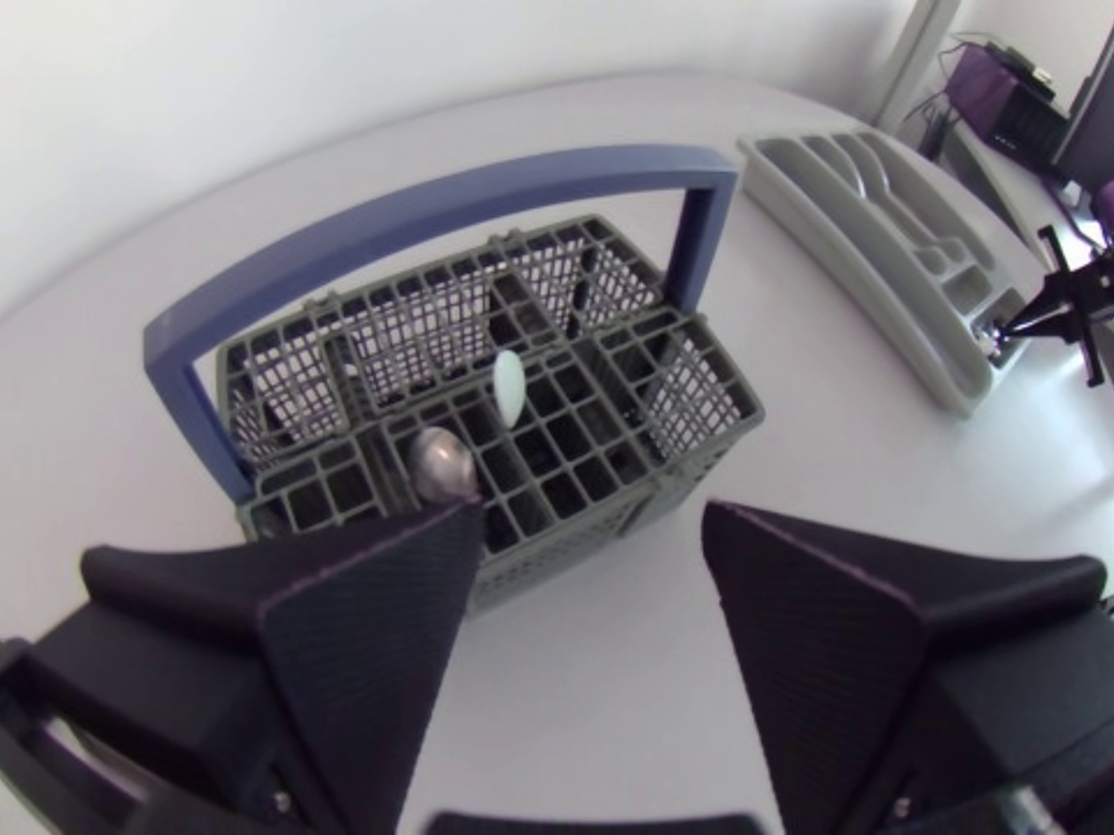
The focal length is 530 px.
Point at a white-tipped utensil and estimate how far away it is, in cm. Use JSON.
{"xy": [504, 383], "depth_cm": 18.6}
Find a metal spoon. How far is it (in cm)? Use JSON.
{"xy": [442, 465], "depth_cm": 17.2}
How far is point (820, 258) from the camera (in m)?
0.48
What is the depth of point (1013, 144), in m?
0.89
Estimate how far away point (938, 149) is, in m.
1.10
